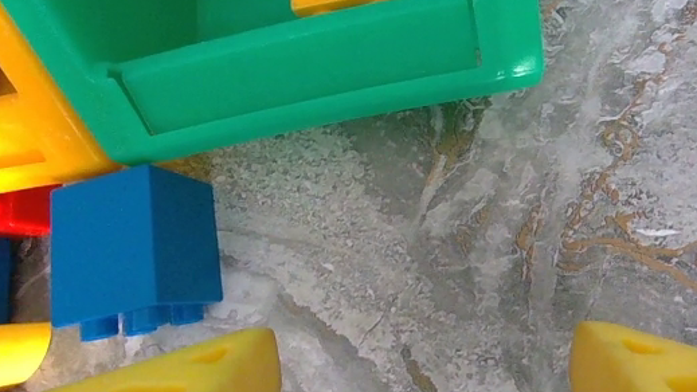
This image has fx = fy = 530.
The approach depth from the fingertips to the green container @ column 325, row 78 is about 5.9 cm.
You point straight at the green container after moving 2.5 cm to the left and 3.2 cm up.
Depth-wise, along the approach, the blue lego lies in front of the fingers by 4.5 cm.
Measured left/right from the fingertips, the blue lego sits 7.6 cm to the left.
